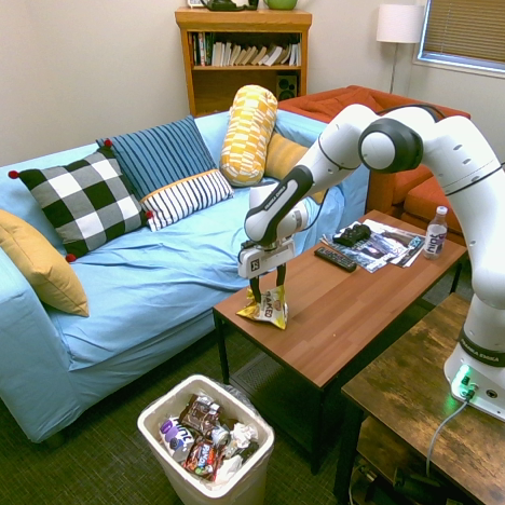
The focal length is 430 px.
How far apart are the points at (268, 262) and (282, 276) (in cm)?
9.2
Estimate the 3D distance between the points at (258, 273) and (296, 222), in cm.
20.8
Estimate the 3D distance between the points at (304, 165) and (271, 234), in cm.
19.2
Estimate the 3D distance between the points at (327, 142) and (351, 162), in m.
0.065
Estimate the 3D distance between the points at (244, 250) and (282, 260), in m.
0.144
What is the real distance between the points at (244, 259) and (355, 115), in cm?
49.9
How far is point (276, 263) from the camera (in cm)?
126.5
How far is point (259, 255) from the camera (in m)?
1.204
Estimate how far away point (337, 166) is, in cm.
92.9
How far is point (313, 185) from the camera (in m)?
0.953
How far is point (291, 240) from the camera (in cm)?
127.6
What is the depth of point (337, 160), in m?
0.915
